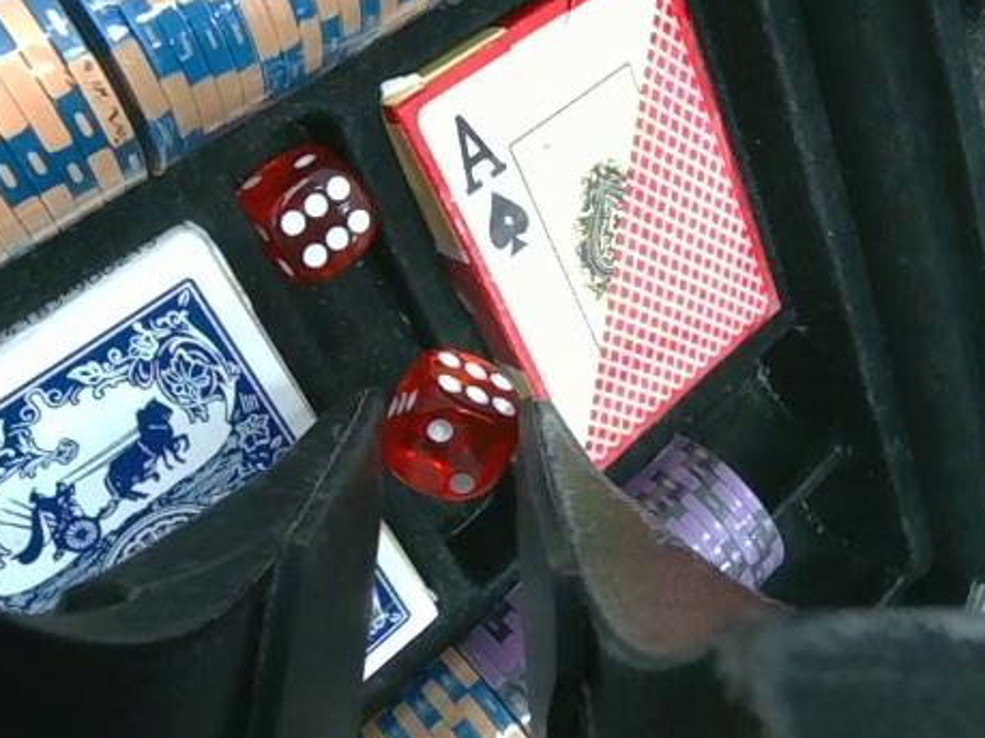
the red die at (x=449, y=417) separation from fingertips (cm):
0.4
